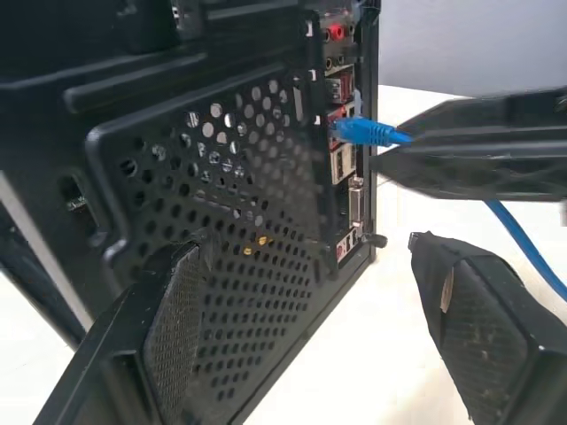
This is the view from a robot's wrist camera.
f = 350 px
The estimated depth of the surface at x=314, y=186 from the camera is 0.18m.
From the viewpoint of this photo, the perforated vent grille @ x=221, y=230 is 0.14m away.
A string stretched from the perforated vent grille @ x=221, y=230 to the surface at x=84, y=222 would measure 0.05m.
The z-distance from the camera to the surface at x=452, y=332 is 0.08m.
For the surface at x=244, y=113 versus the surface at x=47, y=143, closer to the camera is the surface at x=47, y=143.
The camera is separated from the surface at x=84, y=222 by 0.10m.
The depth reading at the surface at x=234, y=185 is 0.14m.
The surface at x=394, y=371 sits 0.20m from the camera.
